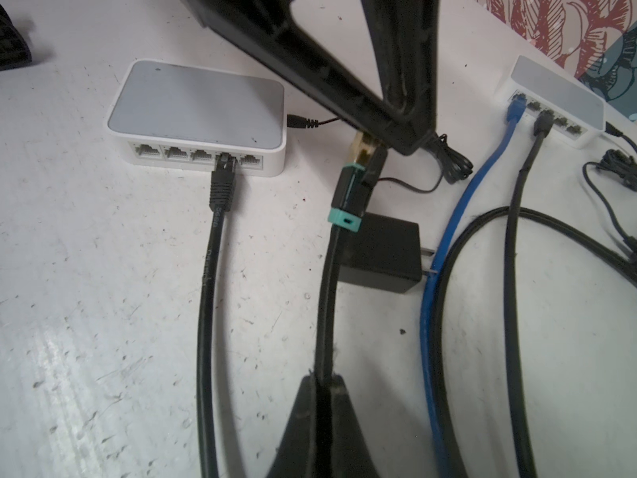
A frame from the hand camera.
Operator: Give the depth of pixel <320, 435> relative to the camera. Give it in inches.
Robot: 3.1in
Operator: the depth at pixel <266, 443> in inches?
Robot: 4.7in
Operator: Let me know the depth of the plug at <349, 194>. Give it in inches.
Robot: 4.0in
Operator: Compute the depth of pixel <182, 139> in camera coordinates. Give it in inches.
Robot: 6.3in
